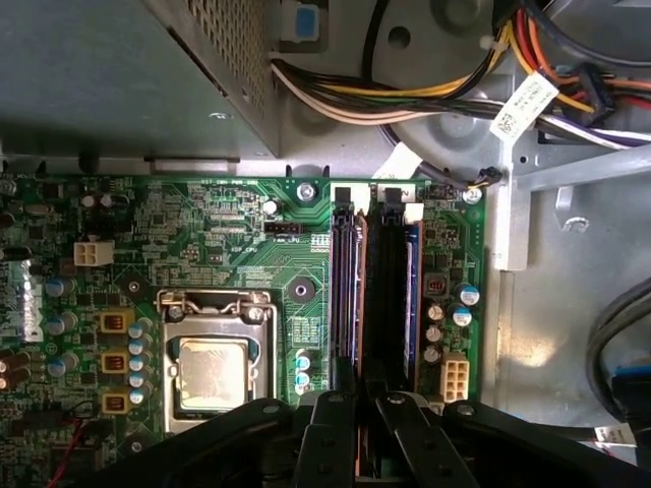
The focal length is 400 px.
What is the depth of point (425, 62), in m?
0.181
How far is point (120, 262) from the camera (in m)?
0.179
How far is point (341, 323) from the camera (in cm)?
16.7
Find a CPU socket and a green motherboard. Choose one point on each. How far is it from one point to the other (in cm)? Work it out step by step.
CPU socket: at (220, 353), depth ~ 17.6 cm
Green motherboard: at (168, 299), depth ~ 17.7 cm
Offset across the image ~ 3.3 cm
Depth offset = 17.7 - 17.6 = 0.1 cm
Distance = sqrt(offset across the image**2 + depth offset**2) = sqrt(3.3**2 + 0.1**2) = 3.3 cm
